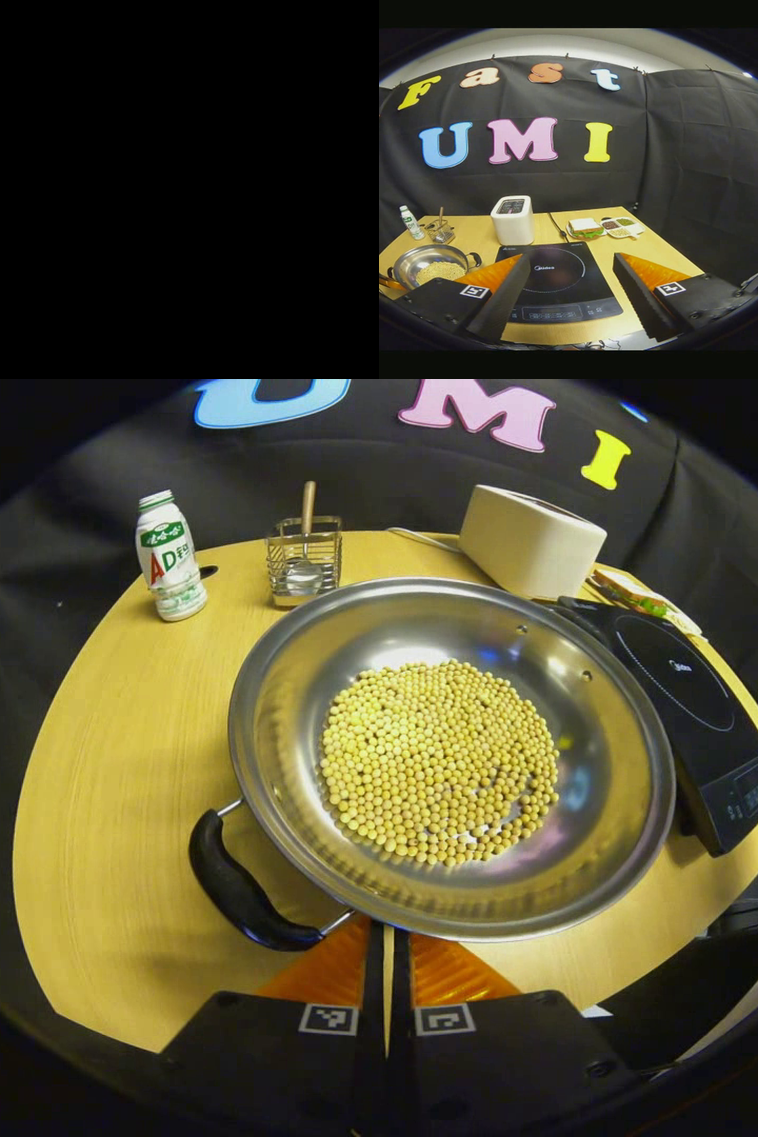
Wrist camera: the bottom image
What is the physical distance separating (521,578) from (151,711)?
45.9 cm

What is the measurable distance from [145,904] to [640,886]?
1.191 ft

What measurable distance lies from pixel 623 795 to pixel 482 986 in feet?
0.572

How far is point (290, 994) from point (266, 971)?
10.4 centimetres

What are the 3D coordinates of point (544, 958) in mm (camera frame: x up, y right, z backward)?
(-149, 108, -164)

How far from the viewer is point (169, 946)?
148mm

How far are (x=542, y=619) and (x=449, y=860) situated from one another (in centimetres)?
21.3

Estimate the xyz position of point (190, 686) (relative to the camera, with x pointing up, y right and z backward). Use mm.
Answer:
(74, -170, -265)

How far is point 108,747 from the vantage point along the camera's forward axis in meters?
0.219

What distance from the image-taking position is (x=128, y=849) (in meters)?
0.179

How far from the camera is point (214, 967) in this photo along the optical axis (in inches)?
5.74

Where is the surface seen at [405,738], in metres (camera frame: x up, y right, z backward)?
(0.015, 0.018, -0.221)

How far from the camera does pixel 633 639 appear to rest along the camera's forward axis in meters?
0.291

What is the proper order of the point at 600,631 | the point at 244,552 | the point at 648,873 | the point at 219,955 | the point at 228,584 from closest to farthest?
the point at 219,955, the point at 648,873, the point at 600,631, the point at 228,584, the point at 244,552

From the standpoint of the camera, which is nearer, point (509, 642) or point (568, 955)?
point (568, 955)

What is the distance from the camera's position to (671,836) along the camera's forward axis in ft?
0.706

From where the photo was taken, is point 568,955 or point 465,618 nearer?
point 568,955

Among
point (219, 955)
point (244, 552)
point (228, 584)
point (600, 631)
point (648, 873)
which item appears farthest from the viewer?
point (244, 552)

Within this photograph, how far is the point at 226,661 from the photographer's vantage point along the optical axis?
0.285 m

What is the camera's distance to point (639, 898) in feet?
0.609

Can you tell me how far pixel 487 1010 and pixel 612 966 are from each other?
0.201 meters

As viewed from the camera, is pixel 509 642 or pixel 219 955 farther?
pixel 509 642

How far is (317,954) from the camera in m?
0.101
